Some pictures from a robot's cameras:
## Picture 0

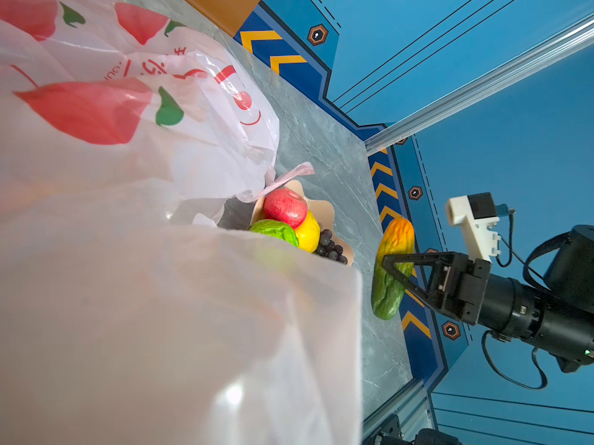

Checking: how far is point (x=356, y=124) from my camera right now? 83.8 cm
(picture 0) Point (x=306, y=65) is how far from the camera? 61.3 cm
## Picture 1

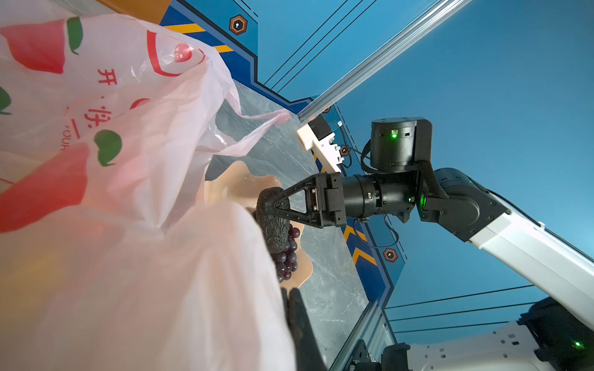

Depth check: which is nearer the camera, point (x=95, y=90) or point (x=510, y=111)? Point (x=95, y=90)
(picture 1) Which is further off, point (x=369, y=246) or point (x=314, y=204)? Point (x=369, y=246)
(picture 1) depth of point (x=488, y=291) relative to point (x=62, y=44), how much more 38.7 cm
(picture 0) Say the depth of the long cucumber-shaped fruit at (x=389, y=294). 31.4 cm
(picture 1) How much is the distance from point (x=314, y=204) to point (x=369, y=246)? 59.1 cm
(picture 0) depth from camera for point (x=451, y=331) 70.7 cm
